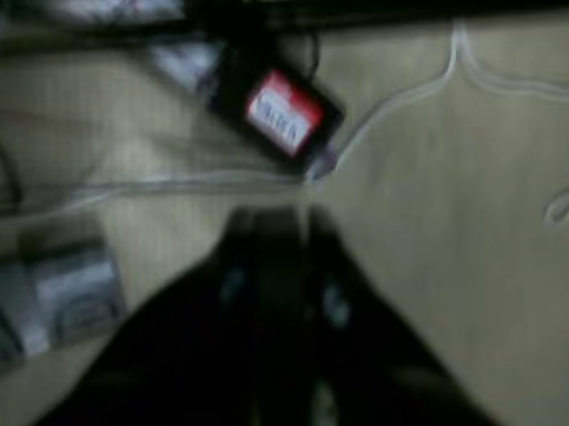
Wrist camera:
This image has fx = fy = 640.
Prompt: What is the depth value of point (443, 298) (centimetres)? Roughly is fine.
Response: 98 cm

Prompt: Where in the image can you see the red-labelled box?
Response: (284, 114)

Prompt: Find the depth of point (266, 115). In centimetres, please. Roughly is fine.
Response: 69 cm

